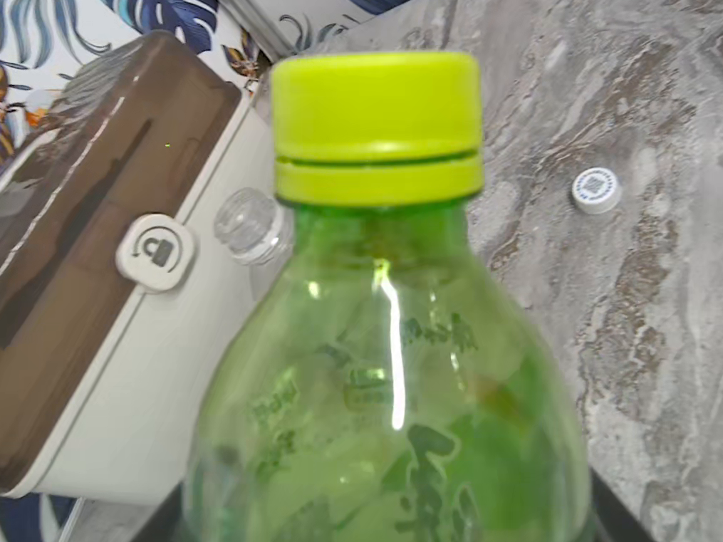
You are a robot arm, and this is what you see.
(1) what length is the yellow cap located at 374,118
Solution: 1 inch.
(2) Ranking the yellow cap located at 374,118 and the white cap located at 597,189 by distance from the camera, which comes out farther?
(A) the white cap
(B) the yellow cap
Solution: (A) the white cap
